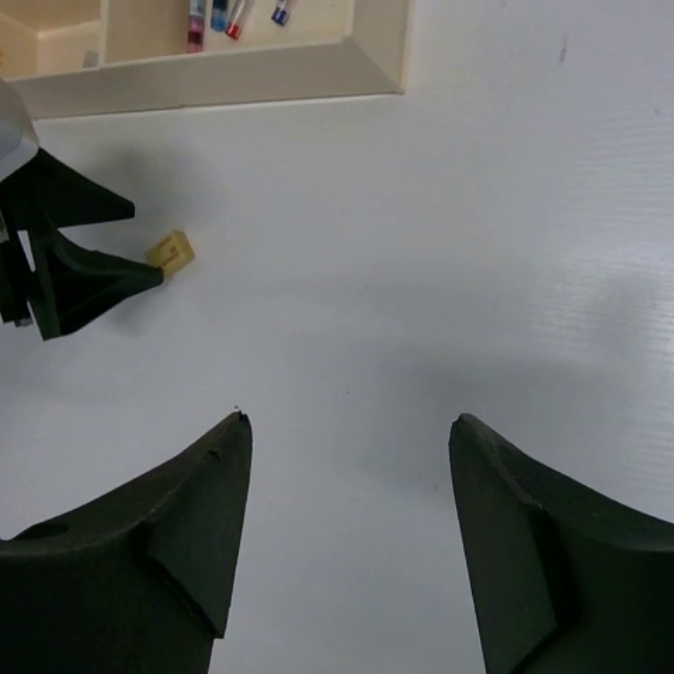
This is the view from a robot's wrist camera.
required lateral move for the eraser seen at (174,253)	left
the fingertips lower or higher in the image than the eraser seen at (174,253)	lower
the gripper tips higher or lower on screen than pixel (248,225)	lower
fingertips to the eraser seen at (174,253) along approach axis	219 millimetres
